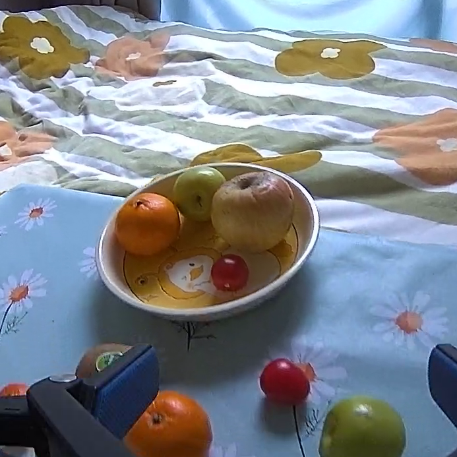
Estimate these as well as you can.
**If you trim the photo inward from its left edge, which gets cut off first, the green apple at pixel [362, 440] or the cherry tomato at pixel [285, 384]?**
the cherry tomato

**Listing the green apple and the cherry tomato at pixel [285, 384] by position from left to right, someone accidentally reversed the order. Which ended up last, the cherry tomato at pixel [285, 384] or the green apple?**
the cherry tomato

